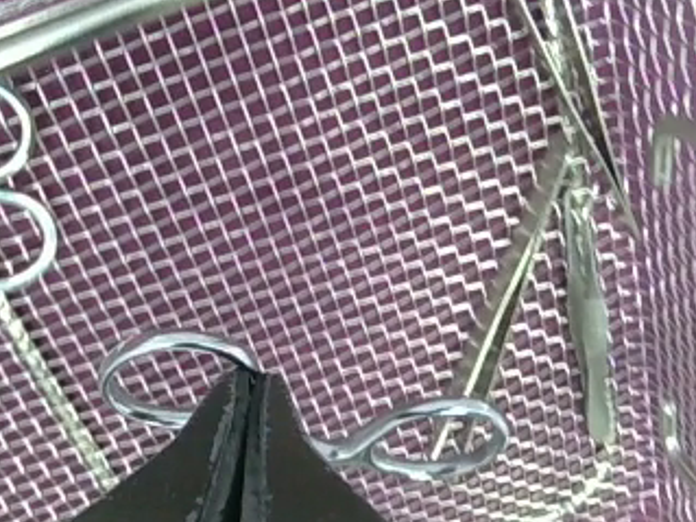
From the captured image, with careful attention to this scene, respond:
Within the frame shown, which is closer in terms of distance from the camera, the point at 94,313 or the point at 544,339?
the point at 94,313

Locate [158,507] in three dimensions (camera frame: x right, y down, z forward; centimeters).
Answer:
(-1.9, 2.5, 8.4)

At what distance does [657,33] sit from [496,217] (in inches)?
2.36

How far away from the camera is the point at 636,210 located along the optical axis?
0.235 metres

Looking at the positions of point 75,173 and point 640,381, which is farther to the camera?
point 640,381

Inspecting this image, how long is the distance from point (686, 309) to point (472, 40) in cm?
8.9

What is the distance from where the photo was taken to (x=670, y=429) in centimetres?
26.1

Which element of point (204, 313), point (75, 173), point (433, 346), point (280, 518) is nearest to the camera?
point (280, 518)

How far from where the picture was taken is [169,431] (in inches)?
9.17

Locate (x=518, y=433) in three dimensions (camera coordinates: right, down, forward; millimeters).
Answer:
(53, 54, 271)

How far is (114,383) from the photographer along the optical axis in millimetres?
213

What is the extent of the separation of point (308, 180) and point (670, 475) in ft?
0.537

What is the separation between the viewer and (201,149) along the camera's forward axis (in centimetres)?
19.8

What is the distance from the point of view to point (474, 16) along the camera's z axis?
0.667 feet

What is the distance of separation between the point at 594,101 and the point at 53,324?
0.144 meters

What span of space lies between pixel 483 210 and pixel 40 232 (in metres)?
0.112

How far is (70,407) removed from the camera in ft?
0.722

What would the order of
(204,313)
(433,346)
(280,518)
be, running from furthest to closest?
(433,346) > (204,313) > (280,518)

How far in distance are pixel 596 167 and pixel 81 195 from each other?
0.129 metres

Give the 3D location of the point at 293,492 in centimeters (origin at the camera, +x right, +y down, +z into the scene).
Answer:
(-0.6, 2.5, 9.0)

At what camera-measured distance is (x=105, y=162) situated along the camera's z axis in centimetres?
19.3

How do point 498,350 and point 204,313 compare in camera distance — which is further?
point 498,350

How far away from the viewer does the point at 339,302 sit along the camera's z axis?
0.230 metres
